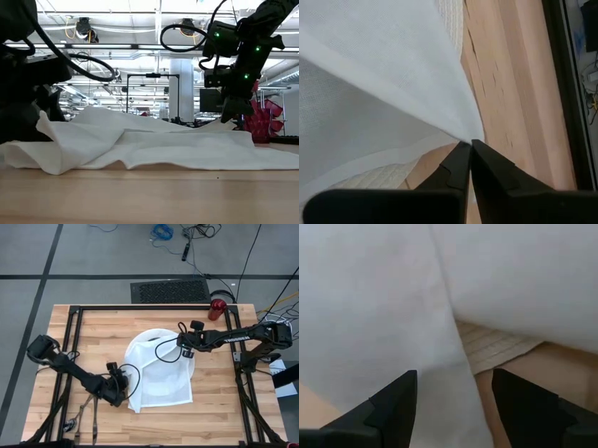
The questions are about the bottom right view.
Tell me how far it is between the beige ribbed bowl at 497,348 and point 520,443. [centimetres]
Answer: Around 5 centimetres
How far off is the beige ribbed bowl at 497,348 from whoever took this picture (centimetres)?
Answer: Around 11 centimetres
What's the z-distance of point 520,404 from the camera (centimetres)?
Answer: Around 8 centimetres
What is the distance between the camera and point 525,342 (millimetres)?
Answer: Around 109 millimetres
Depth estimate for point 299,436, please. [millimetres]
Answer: Around 32 millimetres
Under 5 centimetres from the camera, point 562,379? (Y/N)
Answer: N
